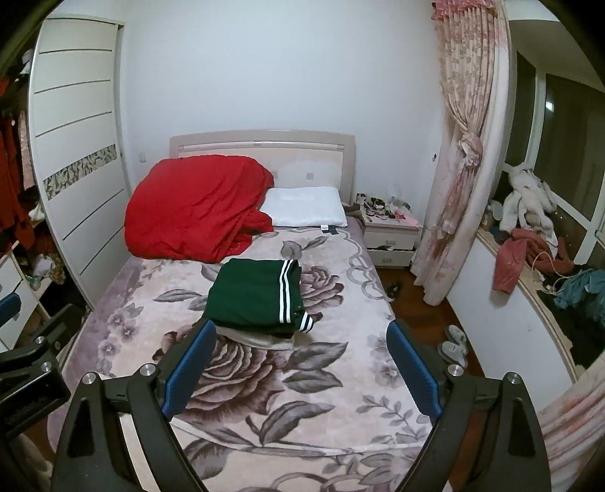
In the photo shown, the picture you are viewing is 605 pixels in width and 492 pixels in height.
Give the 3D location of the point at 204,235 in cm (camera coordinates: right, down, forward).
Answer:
(-58.3, -13.0, 133.0)

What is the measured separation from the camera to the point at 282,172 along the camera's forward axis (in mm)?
1844

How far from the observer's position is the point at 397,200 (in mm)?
2180

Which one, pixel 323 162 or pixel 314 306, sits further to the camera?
pixel 323 162

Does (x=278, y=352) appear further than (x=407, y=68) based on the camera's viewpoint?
No

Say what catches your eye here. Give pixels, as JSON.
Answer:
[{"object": "garment", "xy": [257, 295]}]

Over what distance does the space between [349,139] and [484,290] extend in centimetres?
157.8

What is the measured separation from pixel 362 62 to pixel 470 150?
43.32 inches

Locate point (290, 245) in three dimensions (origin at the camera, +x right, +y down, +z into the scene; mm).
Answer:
(-72, -77, 1543)

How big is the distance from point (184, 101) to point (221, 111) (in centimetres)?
35.0

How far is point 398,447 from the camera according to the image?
1.861 feet

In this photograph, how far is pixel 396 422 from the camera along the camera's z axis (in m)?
0.66

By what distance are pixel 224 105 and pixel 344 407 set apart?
2070mm

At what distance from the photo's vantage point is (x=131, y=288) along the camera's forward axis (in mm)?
1146

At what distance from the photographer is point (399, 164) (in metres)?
1.96

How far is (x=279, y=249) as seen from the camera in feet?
4.91

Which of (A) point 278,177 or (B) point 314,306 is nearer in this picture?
(B) point 314,306

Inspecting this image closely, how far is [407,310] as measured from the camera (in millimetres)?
1727
